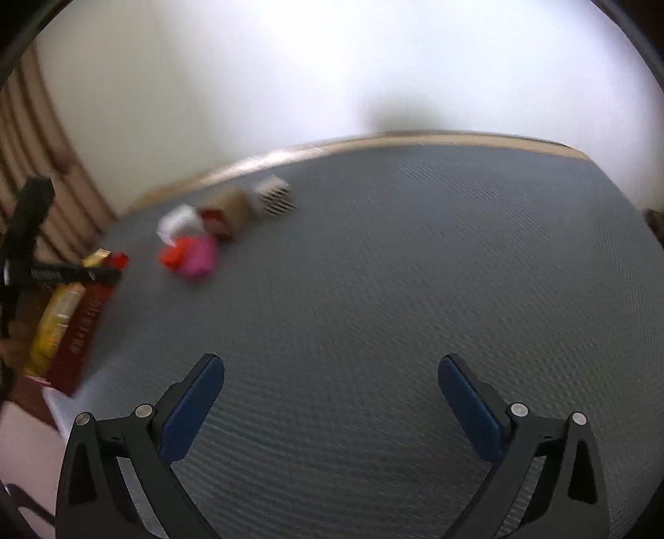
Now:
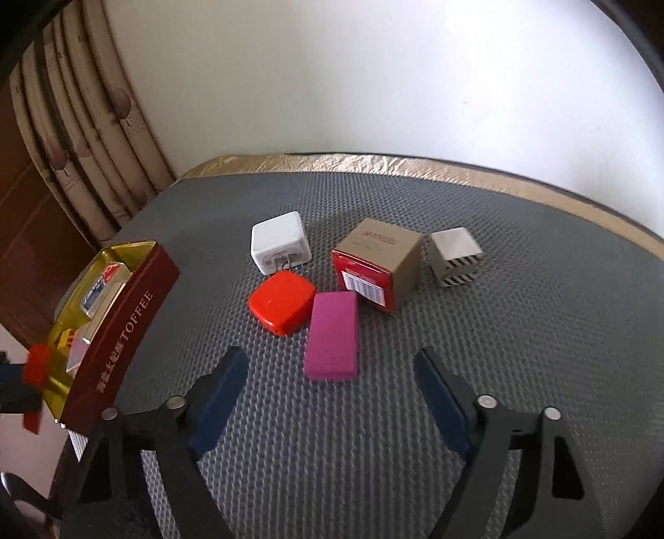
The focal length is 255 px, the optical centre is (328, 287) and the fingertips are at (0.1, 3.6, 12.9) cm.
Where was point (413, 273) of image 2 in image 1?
[240, 208]
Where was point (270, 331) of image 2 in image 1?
[173, 271]
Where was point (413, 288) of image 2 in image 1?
[248, 219]
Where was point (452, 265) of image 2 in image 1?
[267, 198]
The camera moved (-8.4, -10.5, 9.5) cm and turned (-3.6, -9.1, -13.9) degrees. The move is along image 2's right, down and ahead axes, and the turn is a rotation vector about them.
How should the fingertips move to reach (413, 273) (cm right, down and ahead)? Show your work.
Match in image 1: (240, 208)
Lens distortion: too large to triangulate
Depth ~ 17.3 cm
Right of the camera ~ 6.0 cm
Down from the camera ~ -1.0 cm
Offset = (right, down, depth) - fingertips = (6.0, -1.0, 17.3) - (0.1, 3.6, 12.9) = (5.9, -4.6, 4.4) cm
If I closed now, would that point be between the fingertips? no
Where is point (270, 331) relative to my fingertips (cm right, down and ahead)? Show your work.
Match in image 1: (173, 271)
Lens distortion: too large to triangulate
Depth ~ 18.7 cm
Right of the camera ~ -4.4 cm
Down from the camera ~ 3.4 cm
Offset = (right, down, depth) - fingertips = (-4.4, 3.4, 18.7) - (0.1, 3.6, 12.9) = (-4.5, -0.2, 5.8) cm
If I closed now, would that point be between the fingertips? no
